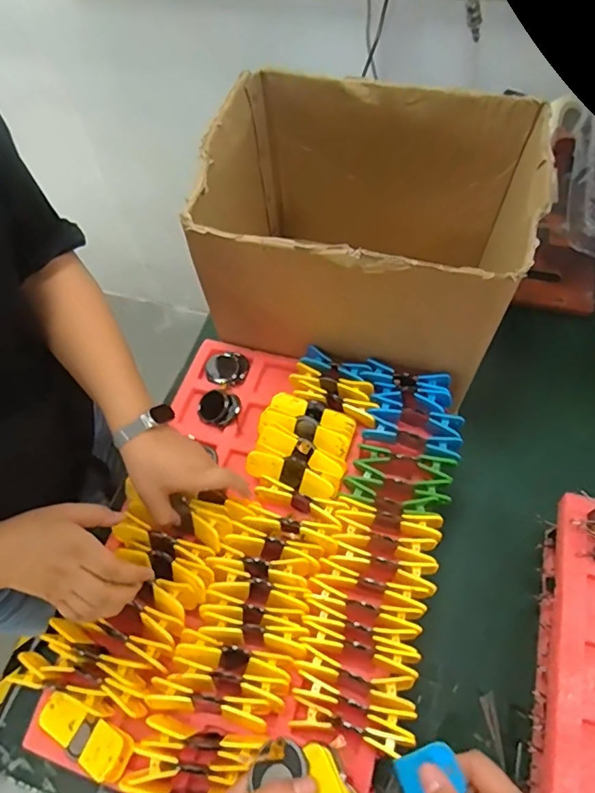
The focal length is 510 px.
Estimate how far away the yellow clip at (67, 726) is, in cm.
48.7
